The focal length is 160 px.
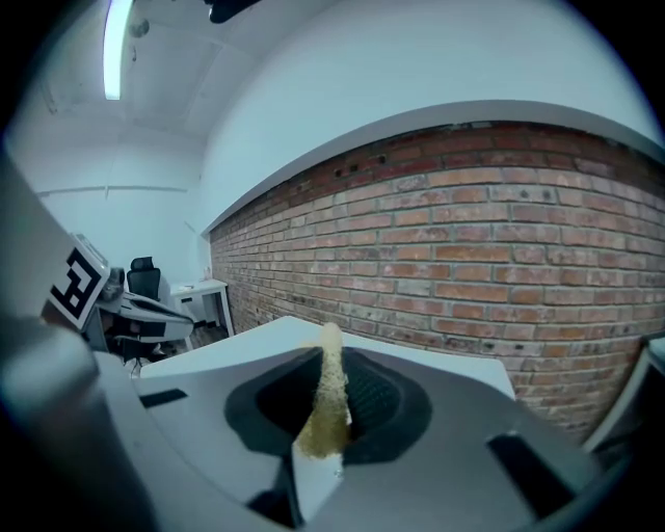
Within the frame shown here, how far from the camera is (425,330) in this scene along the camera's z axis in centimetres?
46.7

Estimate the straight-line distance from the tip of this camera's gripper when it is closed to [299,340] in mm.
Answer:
438

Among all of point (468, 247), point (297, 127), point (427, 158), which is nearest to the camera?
point (468, 247)

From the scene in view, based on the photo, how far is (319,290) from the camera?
730mm

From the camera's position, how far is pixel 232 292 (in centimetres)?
147.7

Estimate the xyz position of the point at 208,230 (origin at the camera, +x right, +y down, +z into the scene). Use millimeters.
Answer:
(-1584, -495, 1659)

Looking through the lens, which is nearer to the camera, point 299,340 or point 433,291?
point 433,291

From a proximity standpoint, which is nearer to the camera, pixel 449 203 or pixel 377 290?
pixel 449 203

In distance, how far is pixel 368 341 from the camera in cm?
47.3

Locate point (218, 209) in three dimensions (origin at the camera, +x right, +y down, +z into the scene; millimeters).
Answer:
(-1033, -539, 1186)

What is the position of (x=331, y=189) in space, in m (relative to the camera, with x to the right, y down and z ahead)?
(-0.007, -0.341, 0.632)

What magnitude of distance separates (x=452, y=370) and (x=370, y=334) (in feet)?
1.105

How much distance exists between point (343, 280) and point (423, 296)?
310mm

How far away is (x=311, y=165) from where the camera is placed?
61.4cm

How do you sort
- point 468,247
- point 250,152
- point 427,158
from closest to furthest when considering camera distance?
1. point 468,247
2. point 427,158
3. point 250,152

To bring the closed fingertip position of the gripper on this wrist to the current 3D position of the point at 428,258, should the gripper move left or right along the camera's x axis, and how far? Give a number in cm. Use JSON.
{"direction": "right", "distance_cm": 30.3}

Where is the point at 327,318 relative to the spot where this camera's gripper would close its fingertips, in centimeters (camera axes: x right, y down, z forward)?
(-1.9, 17.7, 60.8)

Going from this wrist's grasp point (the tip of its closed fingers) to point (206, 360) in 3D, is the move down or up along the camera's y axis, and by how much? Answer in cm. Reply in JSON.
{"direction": "down", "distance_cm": 20.8}

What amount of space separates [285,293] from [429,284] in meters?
0.741

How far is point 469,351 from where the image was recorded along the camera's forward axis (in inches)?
14.95

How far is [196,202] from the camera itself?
1831 mm

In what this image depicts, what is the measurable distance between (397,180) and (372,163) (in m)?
0.123

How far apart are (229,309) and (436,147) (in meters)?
2.166

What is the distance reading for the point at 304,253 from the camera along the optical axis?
2.504ft

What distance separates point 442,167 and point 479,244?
260mm

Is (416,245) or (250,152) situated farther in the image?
(250,152)

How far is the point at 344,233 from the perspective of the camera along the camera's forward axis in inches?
24.43
